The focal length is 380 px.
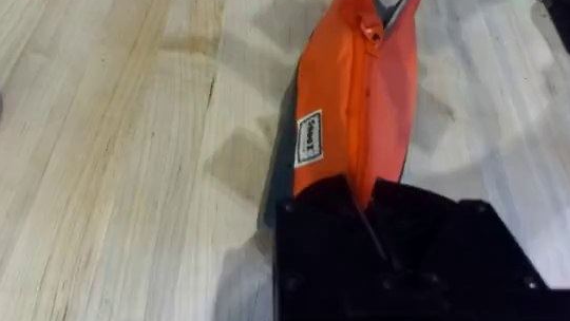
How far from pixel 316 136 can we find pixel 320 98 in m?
0.023

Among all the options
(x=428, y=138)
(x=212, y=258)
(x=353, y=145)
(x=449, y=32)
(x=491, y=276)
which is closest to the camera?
(x=491, y=276)

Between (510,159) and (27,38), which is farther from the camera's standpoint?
(510,159)

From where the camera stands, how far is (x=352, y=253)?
11.7 centimetres

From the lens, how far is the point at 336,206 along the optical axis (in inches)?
5.62

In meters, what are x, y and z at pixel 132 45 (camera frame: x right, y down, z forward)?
(-0.120, -0.090, 0.294)

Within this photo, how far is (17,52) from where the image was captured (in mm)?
265

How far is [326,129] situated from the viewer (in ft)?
0.704

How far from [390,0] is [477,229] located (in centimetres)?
34.3

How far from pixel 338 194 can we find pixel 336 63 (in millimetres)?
96

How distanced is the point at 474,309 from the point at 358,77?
0.458 ft

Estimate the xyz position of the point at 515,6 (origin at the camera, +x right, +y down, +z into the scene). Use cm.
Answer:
(27.2, -18.2, 46.5)

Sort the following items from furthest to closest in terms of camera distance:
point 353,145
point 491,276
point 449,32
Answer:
point 449,32 → point 353,145 → point 491,276

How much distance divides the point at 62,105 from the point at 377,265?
0.238 m

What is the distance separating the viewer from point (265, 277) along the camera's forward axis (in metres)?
0.236

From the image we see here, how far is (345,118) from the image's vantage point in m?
0.207

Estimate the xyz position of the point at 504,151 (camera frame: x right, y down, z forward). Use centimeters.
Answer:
(18.8, -0.8, 34.1)

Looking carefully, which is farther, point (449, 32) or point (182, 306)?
point (449, 32)

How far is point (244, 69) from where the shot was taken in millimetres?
311

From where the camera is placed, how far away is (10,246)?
0.207 meters

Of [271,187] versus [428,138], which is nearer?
[271,187]

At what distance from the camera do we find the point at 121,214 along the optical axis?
231mm

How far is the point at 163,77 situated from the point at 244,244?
141 millimetres
